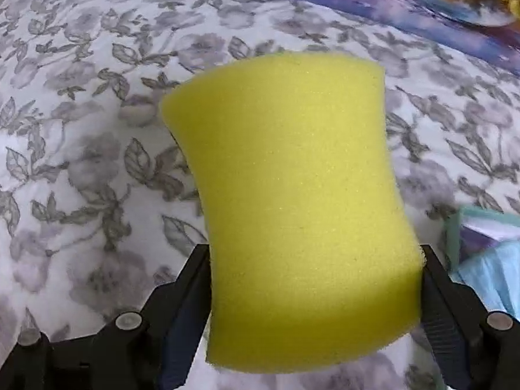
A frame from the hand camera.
the yellow sponge span across: 6.0 cm
front-most of the floral blanket at (24,191), the yellow sponge: the yellow sponge
